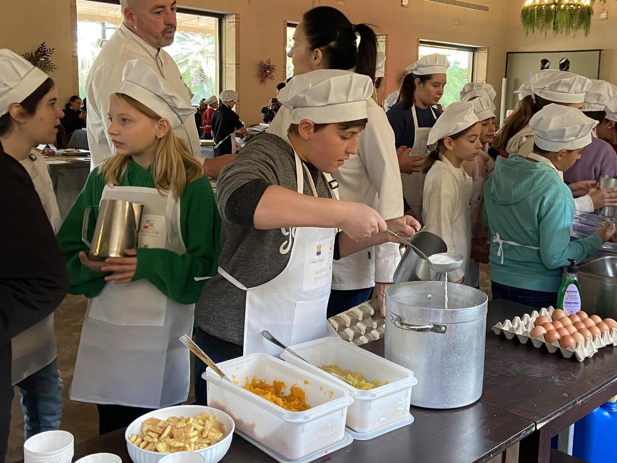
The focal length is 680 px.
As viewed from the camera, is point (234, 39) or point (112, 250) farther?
point (234, 39)

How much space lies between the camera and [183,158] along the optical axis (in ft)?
6.39

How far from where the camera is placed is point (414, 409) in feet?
4.57

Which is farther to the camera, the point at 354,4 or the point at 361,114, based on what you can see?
the point at 354,4

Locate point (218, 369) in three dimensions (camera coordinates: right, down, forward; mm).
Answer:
(-170, 263, 1326)

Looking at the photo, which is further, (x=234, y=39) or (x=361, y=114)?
(x=234, y=39)

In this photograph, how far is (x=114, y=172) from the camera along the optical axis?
1.95m

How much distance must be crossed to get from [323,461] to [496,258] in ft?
5.23

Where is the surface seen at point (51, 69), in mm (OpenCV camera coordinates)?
(-2932, -1866, 7955)

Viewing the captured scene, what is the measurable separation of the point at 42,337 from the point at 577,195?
225cm

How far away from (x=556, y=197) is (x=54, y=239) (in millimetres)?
1707

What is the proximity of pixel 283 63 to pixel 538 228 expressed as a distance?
8.35 metres

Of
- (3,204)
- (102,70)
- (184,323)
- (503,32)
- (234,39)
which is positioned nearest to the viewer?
(3,204)

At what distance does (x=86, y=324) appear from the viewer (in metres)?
1.97

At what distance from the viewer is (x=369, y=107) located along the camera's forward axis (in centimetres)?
218

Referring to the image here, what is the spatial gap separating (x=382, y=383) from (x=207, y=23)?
9.26m

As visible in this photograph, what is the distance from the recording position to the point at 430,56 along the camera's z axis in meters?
3.73

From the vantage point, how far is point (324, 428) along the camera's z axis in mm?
1207

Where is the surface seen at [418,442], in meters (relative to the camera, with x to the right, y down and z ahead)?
(0.21, 0.39, 1.28)

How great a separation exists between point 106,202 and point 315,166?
0.56 m

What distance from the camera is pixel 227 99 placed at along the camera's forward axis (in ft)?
26.3

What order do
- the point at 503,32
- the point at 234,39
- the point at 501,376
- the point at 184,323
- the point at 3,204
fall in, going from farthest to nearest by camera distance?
1. the point at 503,32
2. the point at 234,39
3. the point at 184,323
4. the point at 501,376
5. the point at 3,204

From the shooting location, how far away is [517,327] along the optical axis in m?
1.85
